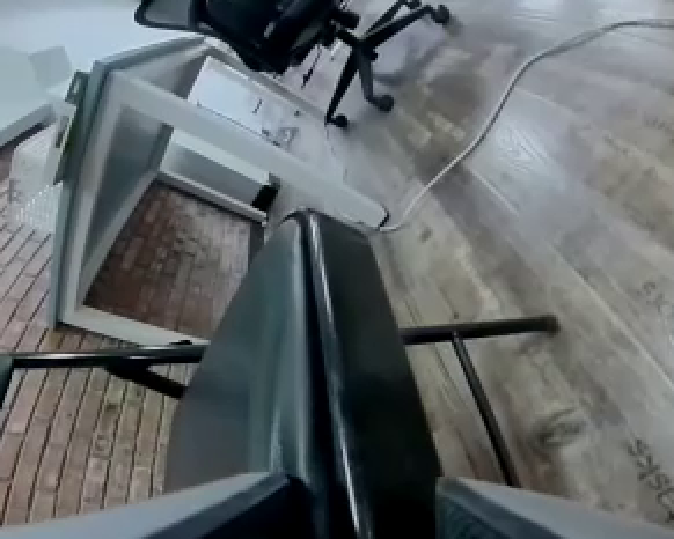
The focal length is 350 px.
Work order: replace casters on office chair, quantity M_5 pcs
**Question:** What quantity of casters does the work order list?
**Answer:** The work order lists M_5 pcs.

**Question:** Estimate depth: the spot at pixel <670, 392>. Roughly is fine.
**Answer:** 11 in

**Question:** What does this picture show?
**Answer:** It shows a gripper's view of a black object with metal bars, with a pale frame, a wheeled office chair and a patterned floor around it.

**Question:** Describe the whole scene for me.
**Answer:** A black object with a shiny, padded-looking surface and thin black metal bars stands in the middle, with the gripper's fingers at the bottom edge. Behind it are a pale frame-like piece of furniture and a black office chair on casters. The floor looks like weathered wood on the right and reddish brick on the left, and a white cable runs across the wood.

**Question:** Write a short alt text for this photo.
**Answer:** Tilted wrist-camera view of a black padded object with metal bars, near an office chair and a white cable on the floor.

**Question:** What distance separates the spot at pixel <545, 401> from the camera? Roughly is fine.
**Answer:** 16 in

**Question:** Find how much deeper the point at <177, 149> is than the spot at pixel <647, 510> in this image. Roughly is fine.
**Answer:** 64 in

